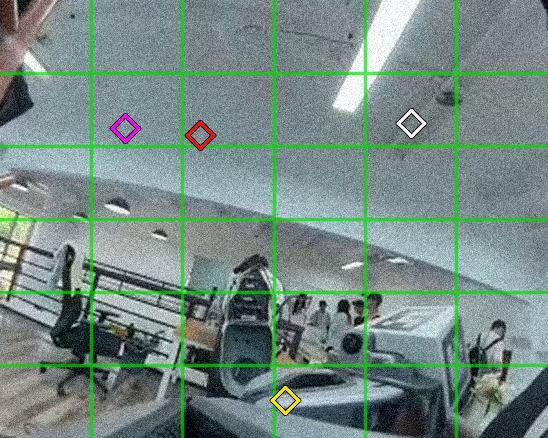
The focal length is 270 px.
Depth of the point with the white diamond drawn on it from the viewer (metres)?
~3.2 m
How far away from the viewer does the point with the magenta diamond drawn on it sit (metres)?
~3.3 m
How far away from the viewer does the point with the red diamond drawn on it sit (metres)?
~3.4 m
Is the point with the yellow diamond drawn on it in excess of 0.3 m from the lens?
No
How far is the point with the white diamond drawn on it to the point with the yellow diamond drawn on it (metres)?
~3.6 m
